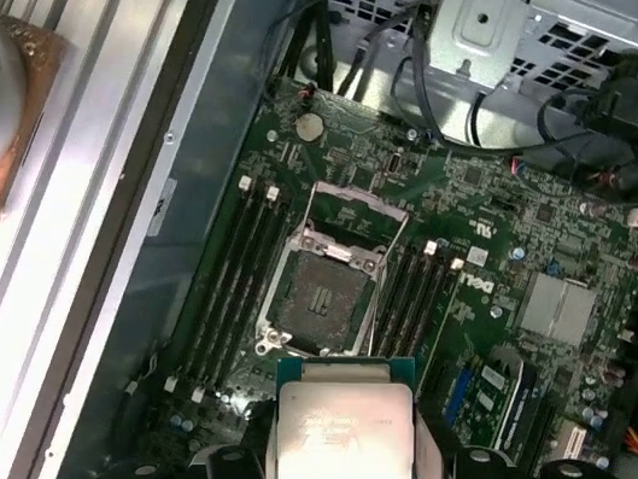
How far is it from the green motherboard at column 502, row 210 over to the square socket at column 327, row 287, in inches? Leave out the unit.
5.4

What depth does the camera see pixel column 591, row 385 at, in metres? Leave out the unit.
0.343

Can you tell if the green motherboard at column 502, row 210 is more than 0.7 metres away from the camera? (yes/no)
No

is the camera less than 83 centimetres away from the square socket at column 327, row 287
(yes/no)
Yes

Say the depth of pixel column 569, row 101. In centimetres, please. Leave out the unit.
35.9

